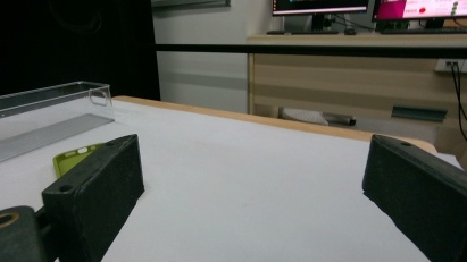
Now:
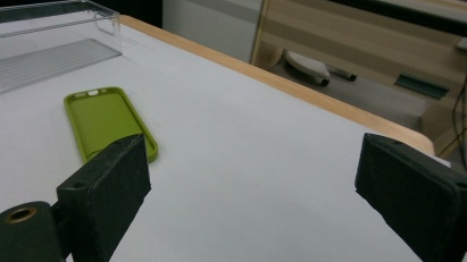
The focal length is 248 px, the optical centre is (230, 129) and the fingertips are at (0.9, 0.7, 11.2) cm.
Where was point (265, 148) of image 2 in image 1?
[255, 171]
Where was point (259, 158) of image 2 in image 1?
[250, 180]
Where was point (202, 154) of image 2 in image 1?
[189, 185]
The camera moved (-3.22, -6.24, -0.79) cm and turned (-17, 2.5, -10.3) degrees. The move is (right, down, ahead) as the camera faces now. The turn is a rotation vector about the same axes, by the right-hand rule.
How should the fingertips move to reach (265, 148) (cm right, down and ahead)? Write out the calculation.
Match in image 1: (255, 171)
Lens distortion: small
Without the rotation = (255, 171) rotated by (17, -2.5, 10.3) degrees = (243, 100)
Shift in y = 100 − 148 = -48 px
Pixels from centre = 100 − 129 = -29 px
Depth = (focal length × move down − pixels from centre × move ahead) ÷ shift = (248 × (-6.24) − (-29) × (-0.79)) ÷ (-48) = (-1547.52 − 22.91) ÷ (-48) = -1570.43 ÷ (-48) = 32.7 cm
Right of the camera = (x − centre x) × depth ÷ focal length = (265 − 230) × 32.7 ÷ 248 = 4.6 cm
Down from the camera = (y − centre y) × depth ÷ focal length = (148 − 129) × 32.7 ÷ 248 = 2.5 cm
From the fingertips = (right, down, depth) − fingertips = (4.6, 2.5, 32.7) − (0.9, 0.7, 11.2) = (3.7, 1.8, 21.5) cm
If I closed now, would that point be between the fingertips? no
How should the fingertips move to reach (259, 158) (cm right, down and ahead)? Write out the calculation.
Match in image 1: (250, 180)
Lens distortion: small
Without the rotation = (250, 180) rotated by (17, -2.5, 10.3) degrees = (236, 108)
Shift in y = 108 − 158 = -50 px
Pixels from centre = 108 − 129 = -21 px
Depth = (focal length × move down − pixels from centre × move ahead) ÷ shift = (248 × (-6.24) − (-21) × (-0.79)) ÷ (-50) = (-1547.52 − 16.59) ÷ (-50) = -1564.11 ÷ (-50) = 31.3 cm
Right of the camera = (x − centre x) × depth ÷ focal length = (259 − 230) × 31.3 ÷ 248 = 3.7 cm
Down from the camera = (y − centre y) × depth ÷ focal length = (158 − 129) × 31.3 ÷ 248 = 3.7 cm
From the fingertips = (right, down, depth) − fingertips = (3.7, 3.7, 31.3) − (0.9, 0.7, 11.2) = (2.8, 3.0, 20.1) cm
If I closed now, would that point be between the fingertips? no
